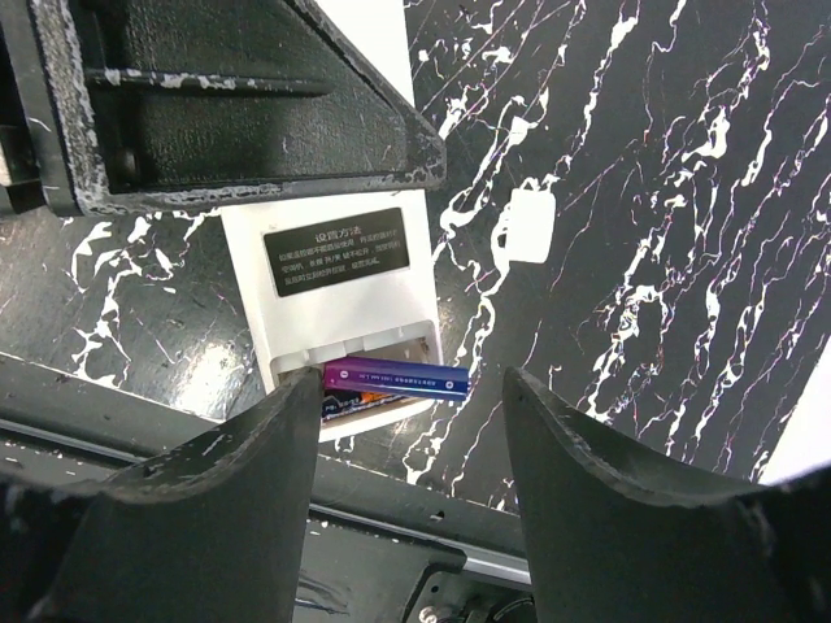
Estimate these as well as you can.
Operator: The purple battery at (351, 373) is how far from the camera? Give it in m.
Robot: I'd estimate 0.145 m.
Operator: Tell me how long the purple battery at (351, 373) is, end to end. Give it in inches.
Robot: I'd guess 1.6 in.
